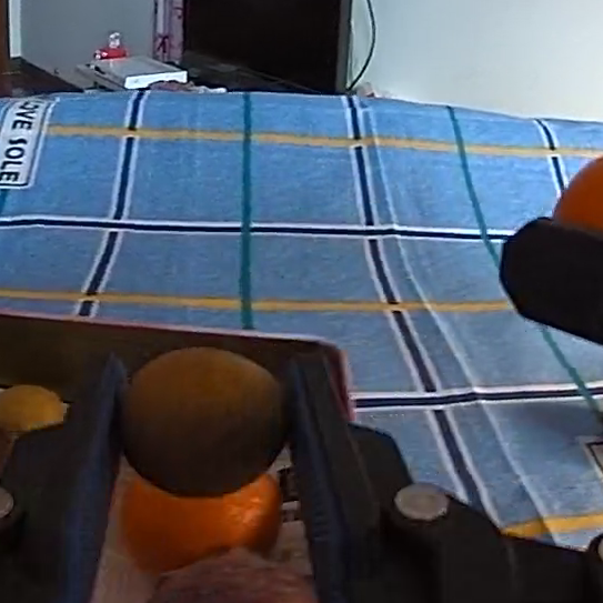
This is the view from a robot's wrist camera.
To fit around the dark brown fruit at (201, 423), the fingers should spread 3 cm.
The camera is separated from the dark brown fruit at (201, 423) by 10 cm.
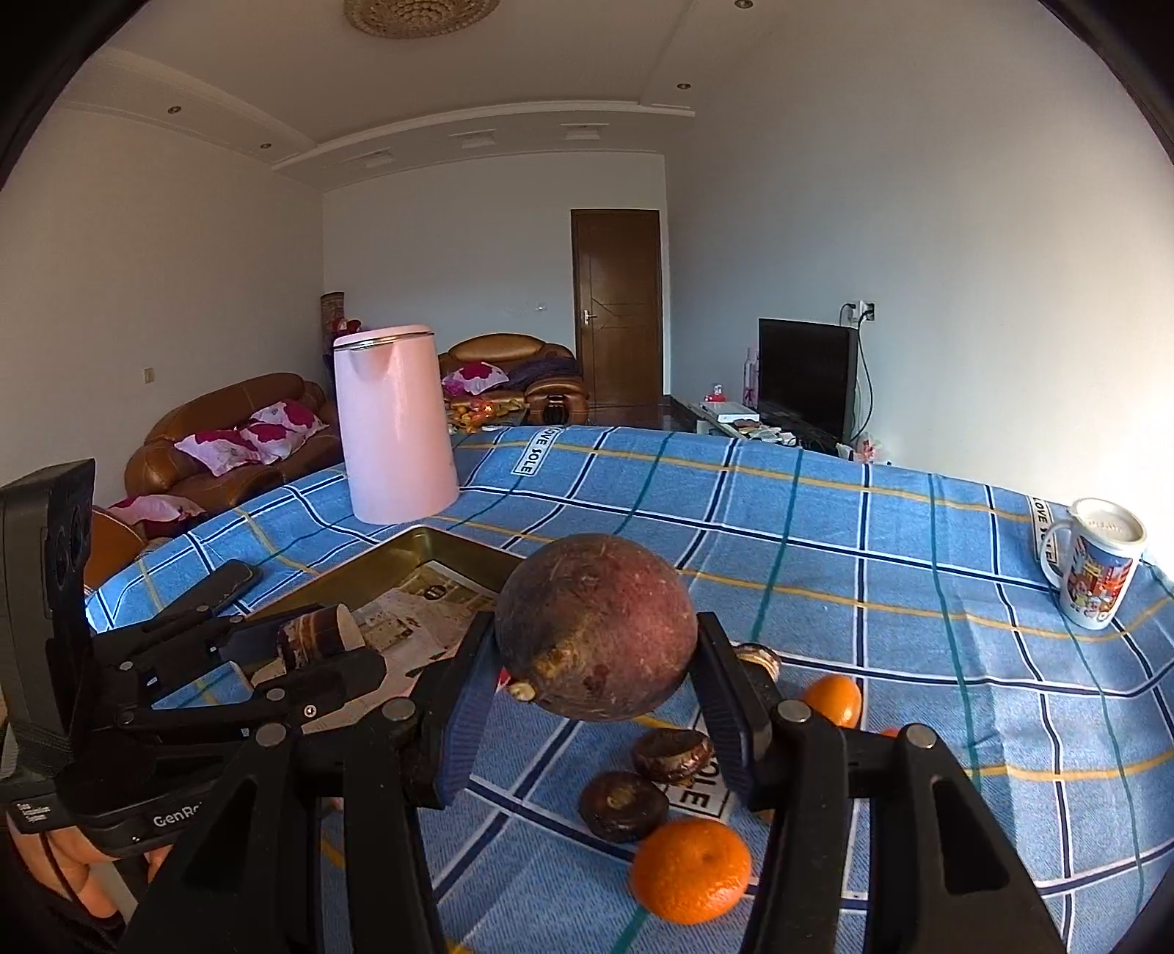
To fit around the round brown fruit at (596, 624), the fingers should spread 4 cm.
The camera is separated from the large orange mandarin at (833, 697) by 19 cm.
